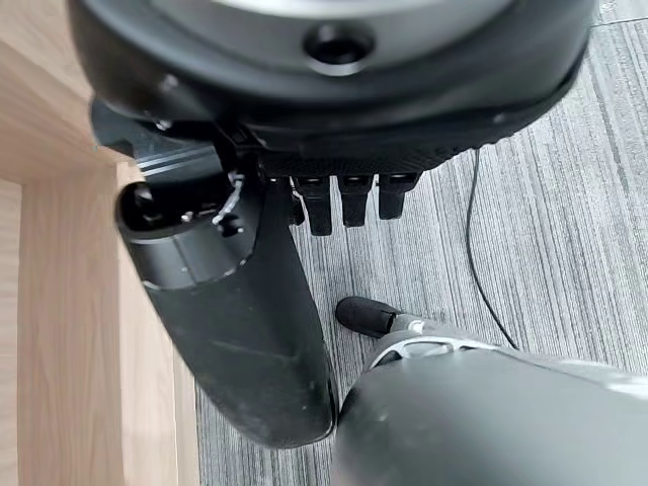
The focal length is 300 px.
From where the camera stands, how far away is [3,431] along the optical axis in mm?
518

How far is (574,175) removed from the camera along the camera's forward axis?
1.801ft

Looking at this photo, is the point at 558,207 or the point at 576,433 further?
the point at 558,207

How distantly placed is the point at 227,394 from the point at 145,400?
595 millimetres

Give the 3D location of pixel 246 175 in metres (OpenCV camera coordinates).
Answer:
(-0.016, -0.016, 0.063)

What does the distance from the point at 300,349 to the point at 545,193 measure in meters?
0.64

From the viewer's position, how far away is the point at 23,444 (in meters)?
0.56

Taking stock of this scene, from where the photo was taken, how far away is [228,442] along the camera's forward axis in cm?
58.9

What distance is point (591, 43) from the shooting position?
22.42 inches

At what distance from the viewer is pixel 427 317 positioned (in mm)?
561

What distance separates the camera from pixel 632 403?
0.09m

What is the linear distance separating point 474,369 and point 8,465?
802mm

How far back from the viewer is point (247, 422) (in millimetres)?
84

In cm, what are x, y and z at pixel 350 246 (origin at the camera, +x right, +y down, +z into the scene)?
(5.5, -1.4, 60.2)

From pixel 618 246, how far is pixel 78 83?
34.21 inches

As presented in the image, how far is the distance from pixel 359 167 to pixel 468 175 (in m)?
0.59

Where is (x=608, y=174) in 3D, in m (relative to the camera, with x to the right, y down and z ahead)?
(0.505, -0.140, 0.539)

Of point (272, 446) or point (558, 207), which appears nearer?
point (272, 446)

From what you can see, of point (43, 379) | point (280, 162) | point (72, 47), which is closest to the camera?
point (280, 162)

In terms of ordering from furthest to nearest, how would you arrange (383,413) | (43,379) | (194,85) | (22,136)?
(43,379)
(22,136)
(383,413)
(194,85)

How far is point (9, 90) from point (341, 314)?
0.58 metres

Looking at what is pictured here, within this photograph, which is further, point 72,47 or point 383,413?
point 72,47

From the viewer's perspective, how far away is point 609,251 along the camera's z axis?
1.720ft
